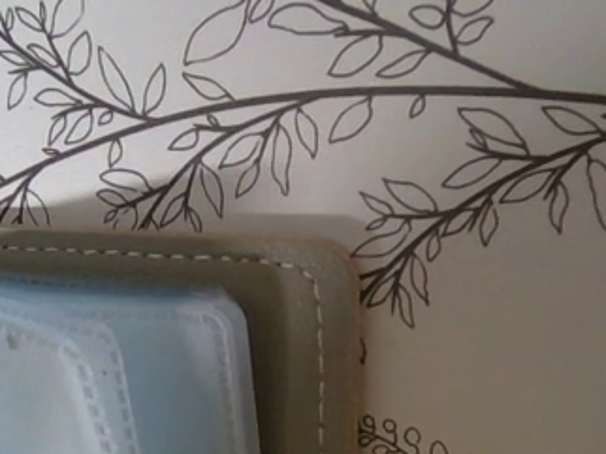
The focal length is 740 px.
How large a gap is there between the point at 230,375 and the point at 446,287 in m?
0.026

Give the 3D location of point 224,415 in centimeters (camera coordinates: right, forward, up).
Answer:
(-0.9, 8.4, -2.2)

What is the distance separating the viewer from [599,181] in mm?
73

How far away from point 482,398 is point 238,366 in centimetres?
2.8

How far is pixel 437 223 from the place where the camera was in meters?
0.079

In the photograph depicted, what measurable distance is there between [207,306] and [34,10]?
0.042 m

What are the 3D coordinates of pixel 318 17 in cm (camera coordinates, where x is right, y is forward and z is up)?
(0.2, 7.9, 2.1)

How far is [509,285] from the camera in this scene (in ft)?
0.253

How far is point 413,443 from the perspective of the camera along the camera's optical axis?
8.3cm

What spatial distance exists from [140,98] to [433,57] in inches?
1.34

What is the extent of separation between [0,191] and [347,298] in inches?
1.91

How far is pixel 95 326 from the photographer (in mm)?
84

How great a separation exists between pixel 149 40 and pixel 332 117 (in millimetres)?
23

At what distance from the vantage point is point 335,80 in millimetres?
80

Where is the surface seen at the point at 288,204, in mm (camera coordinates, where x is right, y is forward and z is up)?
(-2, 84, 2)

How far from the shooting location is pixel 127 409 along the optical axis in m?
0.084

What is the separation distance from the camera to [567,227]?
0.075 m

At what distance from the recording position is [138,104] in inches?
3.45
